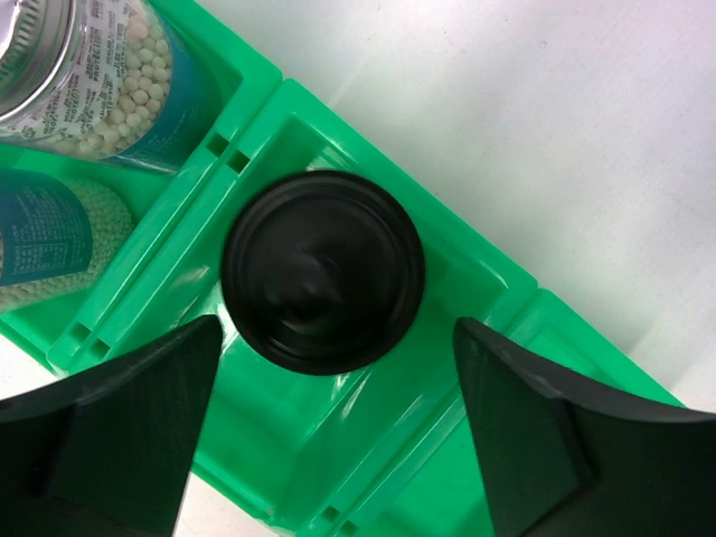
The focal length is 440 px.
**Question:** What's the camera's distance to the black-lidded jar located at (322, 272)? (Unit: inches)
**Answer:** The camera is 5.1 inches from the black-lidded jar located at (322, 272).

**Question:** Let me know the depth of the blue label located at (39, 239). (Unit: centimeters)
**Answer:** About 16.2 centimeters.

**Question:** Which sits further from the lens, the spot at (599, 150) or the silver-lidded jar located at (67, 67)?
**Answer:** The spot at (599, 150) lies farther out.

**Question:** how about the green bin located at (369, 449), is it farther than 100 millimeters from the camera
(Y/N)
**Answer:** Y

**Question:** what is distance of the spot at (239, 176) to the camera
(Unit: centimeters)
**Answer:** That's 15.6 centimeters.

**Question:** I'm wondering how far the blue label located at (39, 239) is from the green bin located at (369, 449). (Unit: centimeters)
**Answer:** approx 14.9 centimeters

